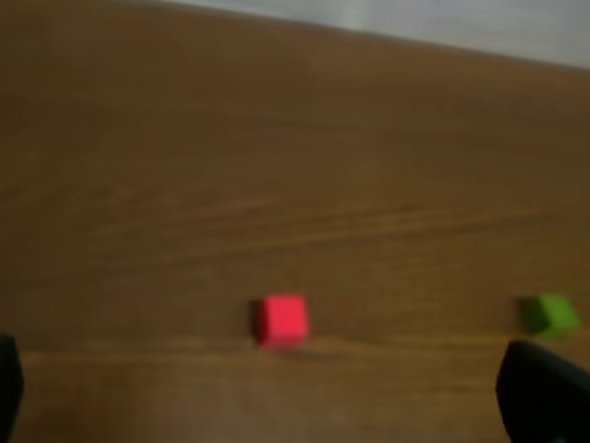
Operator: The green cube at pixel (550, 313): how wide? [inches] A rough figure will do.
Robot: 2 inches
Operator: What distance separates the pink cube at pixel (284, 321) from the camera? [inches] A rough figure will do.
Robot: 13 inches
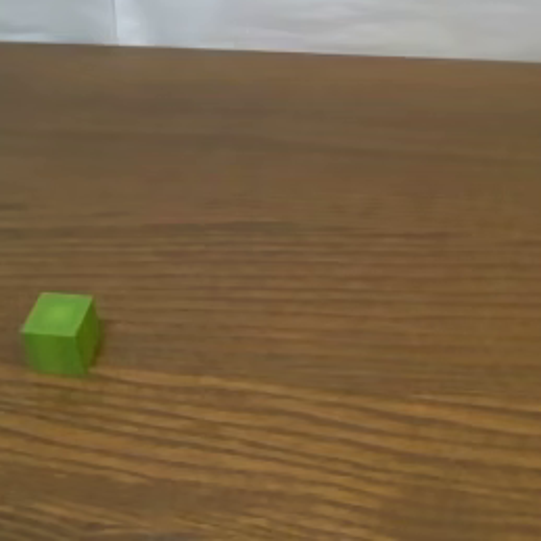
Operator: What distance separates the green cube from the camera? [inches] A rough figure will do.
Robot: 12 inches
